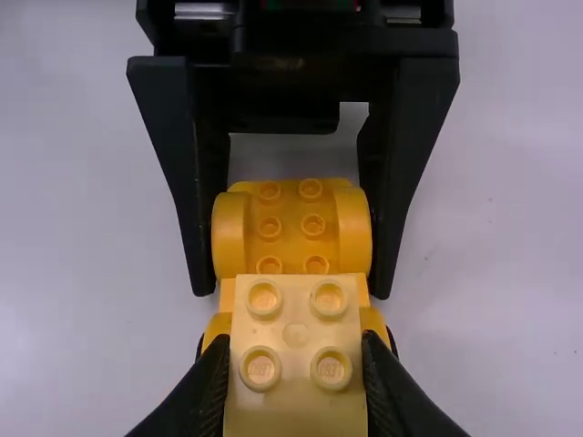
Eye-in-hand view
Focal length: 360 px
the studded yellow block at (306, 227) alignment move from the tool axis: right 4 millimeters, then up 20 millimeters
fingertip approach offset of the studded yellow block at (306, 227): 36 millimeters
